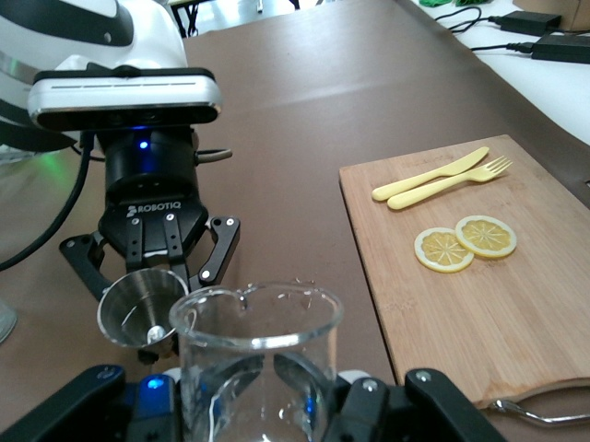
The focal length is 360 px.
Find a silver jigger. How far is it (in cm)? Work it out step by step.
Position in the image: (134, 308)
Edge pixels: (129, 346), (151, 269)
Size in the image = √((151 - 129)² + (346 - 269)²) = 80 px
Physical size ≈ 4.6 cm
Distance from the camera = focal length × physical size / size in the image = 360 × 4.6 / 80 = 20.7 cm
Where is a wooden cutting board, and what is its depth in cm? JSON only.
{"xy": [501, 324], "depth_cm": 29.8}
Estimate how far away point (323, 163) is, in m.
0.56
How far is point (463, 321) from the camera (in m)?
0.31
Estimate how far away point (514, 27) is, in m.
0.78
